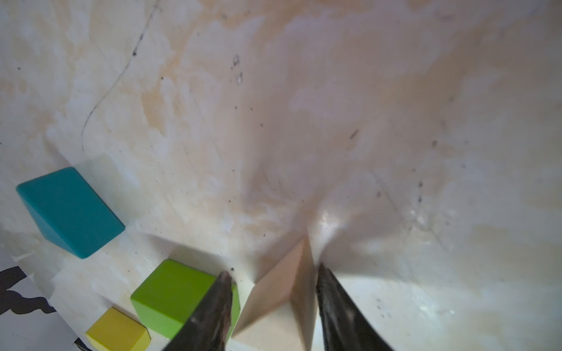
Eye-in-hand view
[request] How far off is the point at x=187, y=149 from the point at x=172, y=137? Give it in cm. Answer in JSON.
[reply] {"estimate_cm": 1}
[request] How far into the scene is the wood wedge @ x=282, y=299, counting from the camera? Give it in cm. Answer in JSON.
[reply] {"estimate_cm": 8}
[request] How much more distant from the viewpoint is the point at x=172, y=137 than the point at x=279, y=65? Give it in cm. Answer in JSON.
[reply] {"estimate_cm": 3}
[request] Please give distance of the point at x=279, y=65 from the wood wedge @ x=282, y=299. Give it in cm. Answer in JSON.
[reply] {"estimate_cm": 8}
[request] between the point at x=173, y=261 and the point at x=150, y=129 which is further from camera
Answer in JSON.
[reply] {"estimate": "point at x=173, y=261"}
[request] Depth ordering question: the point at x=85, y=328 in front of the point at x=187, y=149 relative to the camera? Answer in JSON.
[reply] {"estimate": false}
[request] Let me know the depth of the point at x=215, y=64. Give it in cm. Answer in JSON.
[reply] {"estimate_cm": 8}
